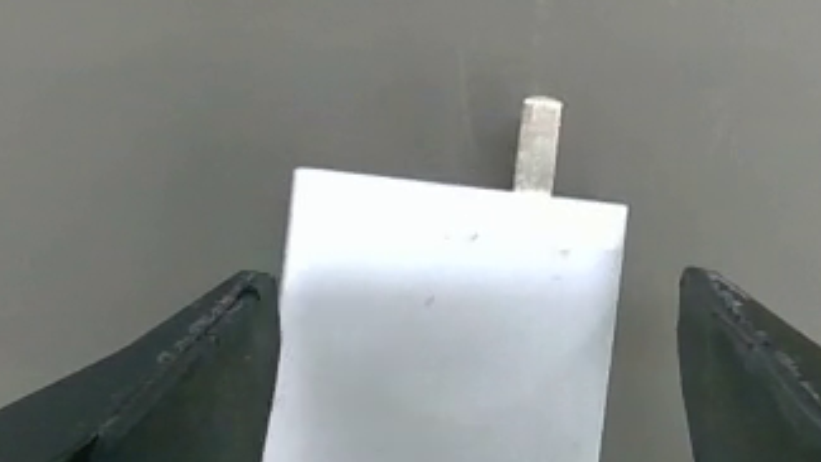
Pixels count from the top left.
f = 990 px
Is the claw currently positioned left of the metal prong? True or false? true
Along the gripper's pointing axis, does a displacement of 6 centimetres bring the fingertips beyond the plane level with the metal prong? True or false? true
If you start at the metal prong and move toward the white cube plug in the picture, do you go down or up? down
